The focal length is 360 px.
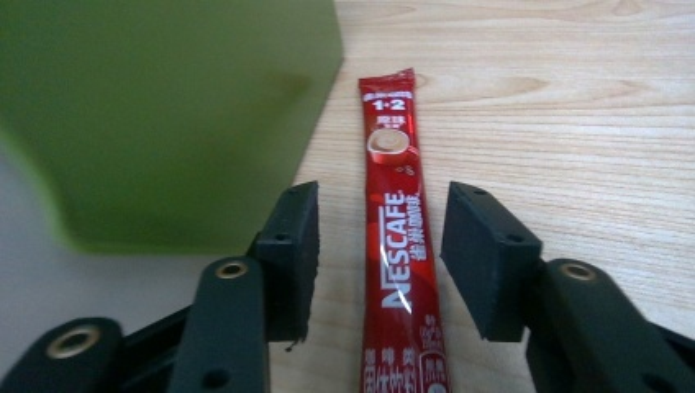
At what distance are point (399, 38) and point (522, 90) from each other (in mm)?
73

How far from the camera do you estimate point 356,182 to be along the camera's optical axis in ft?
0.468

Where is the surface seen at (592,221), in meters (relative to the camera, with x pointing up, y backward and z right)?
(-0.009, -0.117, 0.081)

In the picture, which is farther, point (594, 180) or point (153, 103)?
point (594, 180)

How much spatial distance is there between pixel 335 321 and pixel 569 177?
0.097 m

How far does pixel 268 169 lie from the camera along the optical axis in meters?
0.125

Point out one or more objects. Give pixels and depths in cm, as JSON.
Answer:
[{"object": "box", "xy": [164, 105], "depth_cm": 7.8}]

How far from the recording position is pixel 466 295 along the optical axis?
3.64 inches

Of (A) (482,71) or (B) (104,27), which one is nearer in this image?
(B) (104,27)

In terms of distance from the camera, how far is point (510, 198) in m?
0.127

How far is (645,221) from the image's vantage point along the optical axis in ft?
0.374

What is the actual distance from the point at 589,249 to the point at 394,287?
0.065 meters

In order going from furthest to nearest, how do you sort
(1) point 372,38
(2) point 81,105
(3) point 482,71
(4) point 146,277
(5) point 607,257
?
(1) point 372,38 → (3) point 482,71 → (5) point 607,257 → (4) point 146,277 → (2) point 81,105

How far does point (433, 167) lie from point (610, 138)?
67mm

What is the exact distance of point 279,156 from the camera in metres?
0.133

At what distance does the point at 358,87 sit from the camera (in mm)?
168

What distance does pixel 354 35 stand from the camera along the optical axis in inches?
7.93

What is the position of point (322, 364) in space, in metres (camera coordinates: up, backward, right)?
(-0.051, -0.107, -0.007)
